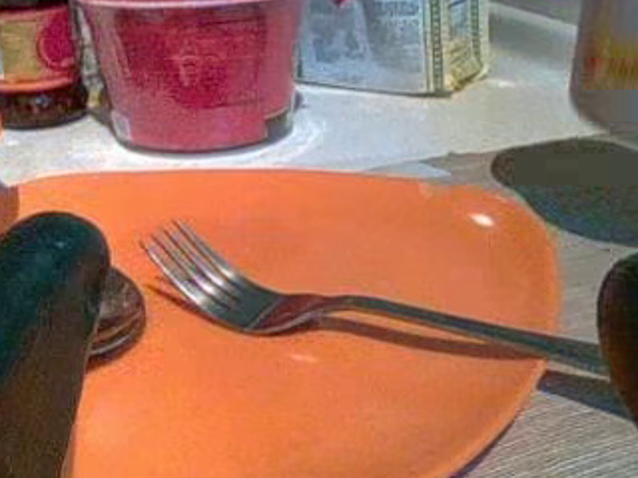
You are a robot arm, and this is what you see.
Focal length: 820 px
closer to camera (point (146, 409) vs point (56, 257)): Point (56, 257).
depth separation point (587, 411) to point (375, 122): 25 cm.
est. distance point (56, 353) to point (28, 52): 42 cm.
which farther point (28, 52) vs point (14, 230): Point (28, 52).
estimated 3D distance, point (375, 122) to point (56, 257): 40 cm.
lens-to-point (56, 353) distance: 8 cm.
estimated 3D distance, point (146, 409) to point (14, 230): 14 cm.
